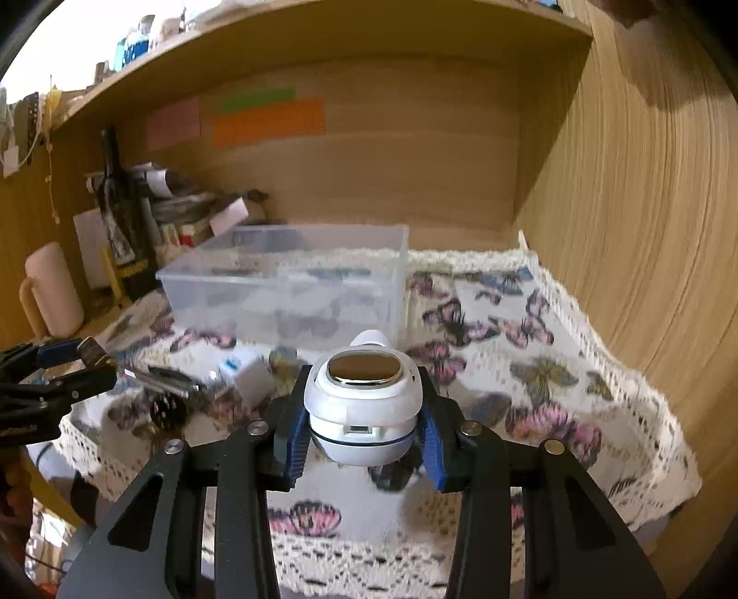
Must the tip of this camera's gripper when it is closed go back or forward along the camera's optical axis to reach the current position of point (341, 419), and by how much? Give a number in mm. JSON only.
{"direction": "back", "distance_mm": 49}

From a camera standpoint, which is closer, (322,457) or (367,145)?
(322,457)

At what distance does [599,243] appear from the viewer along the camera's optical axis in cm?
20.1

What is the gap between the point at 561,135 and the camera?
0.765 feet

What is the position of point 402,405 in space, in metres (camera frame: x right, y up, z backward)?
(0.013, -0.031, -0.084)

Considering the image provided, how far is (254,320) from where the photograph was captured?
24.9 cm

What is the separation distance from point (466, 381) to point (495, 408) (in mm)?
43

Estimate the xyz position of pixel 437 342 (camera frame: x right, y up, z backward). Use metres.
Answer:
(0.071, -0.035, -0.262)

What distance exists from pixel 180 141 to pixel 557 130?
613 millimetres

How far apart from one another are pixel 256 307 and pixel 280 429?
0.181 meters

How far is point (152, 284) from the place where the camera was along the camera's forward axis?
1.199 feet

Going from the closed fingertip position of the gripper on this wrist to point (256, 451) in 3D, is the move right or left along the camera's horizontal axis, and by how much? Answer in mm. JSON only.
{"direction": "left", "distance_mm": 30}

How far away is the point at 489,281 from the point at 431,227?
5.83 inches

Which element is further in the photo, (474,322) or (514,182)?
(514,182)

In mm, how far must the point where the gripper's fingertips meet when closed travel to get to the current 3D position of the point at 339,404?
48

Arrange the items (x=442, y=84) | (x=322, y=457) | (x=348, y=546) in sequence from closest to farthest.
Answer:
1. (x=348, y=546)
2. (x=322, y=457)
3. (x=442, y=84)

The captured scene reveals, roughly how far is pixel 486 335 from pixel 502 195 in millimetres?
276

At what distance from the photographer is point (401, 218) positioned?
1.486ft

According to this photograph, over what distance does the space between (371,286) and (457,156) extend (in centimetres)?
32.0

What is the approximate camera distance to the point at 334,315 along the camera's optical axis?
0.735 feet

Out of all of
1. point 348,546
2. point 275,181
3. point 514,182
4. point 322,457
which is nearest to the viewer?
point 348,546

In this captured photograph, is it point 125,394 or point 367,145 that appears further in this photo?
point 367,145

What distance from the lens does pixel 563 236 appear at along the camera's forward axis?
0.880ft

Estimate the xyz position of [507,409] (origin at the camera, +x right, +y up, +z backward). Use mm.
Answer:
(104, -74, -175)

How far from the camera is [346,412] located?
81 millimetres

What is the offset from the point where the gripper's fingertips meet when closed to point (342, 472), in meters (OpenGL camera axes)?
(-0.013, -0.068, -0.027)

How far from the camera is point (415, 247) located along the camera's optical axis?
47.5 centimetres
